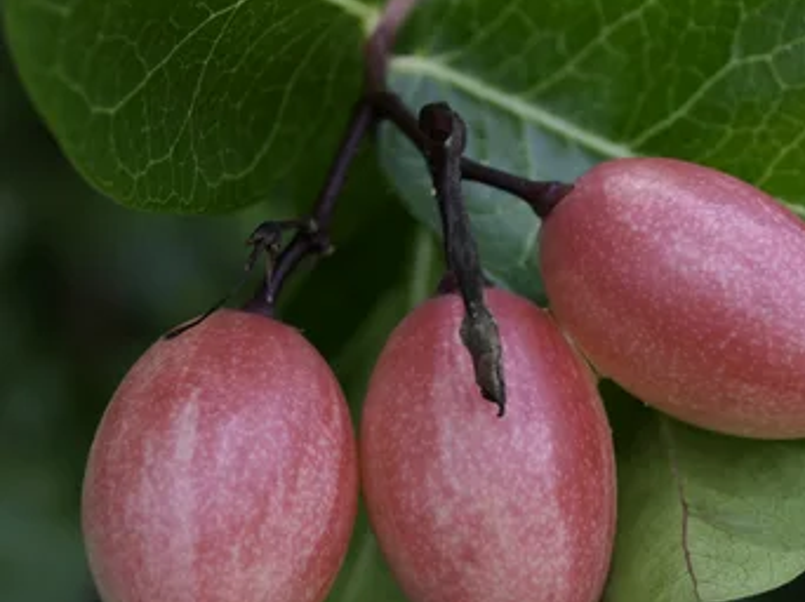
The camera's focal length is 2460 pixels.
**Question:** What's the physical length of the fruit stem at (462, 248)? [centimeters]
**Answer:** roughly 1.8 centimeters

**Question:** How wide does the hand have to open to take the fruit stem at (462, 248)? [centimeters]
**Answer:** roughly 0.2 centimeters

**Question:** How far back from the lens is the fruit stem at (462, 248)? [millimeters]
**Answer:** roughly 141 millimeters

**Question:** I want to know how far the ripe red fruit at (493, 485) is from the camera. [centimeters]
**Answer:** roughly 13.8 centimeters

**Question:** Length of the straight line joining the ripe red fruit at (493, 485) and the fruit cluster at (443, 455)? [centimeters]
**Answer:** roughly 0.3 centimeters

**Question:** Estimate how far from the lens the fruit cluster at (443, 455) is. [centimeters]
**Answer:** roughly 13.9 centimeters

